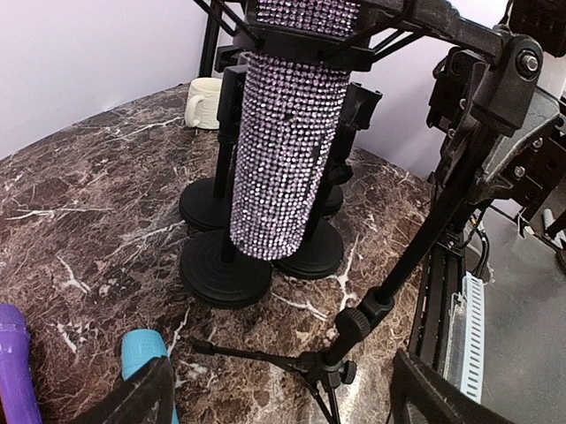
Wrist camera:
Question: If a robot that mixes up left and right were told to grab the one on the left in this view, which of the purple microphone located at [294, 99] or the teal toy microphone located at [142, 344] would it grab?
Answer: The purple microphone

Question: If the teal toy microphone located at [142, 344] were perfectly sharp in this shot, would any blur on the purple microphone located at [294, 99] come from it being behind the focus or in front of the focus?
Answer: In front of the focus

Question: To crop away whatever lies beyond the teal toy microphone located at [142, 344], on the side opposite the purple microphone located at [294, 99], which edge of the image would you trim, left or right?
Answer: Left

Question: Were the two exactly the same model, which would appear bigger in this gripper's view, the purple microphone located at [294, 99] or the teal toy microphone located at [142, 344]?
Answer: The purple microphone

